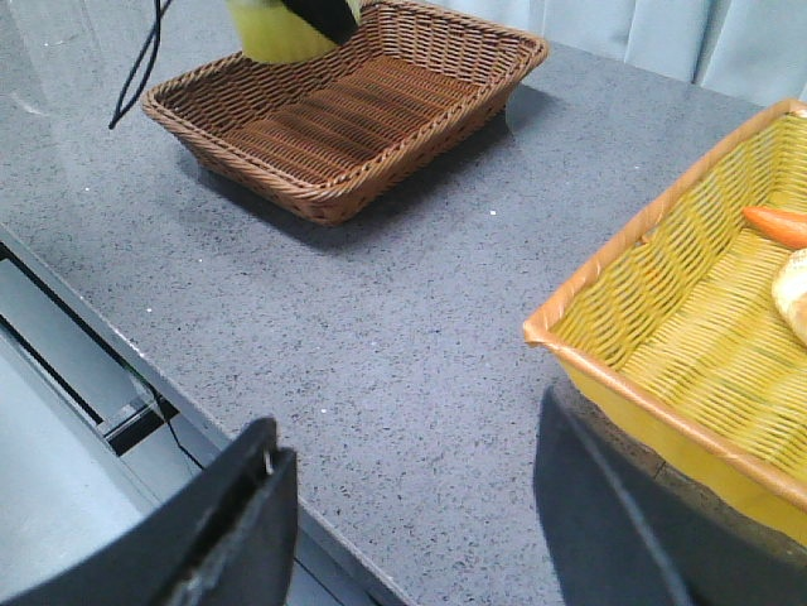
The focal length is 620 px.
In the pointing direction, the distance still to close between the jaws and the yellow basket @ (665, 328) is 0.288 metres.
Lining my fingers up with the yellow basket @ (665, 328) takes a sideways move of 0.174 metres to the right.
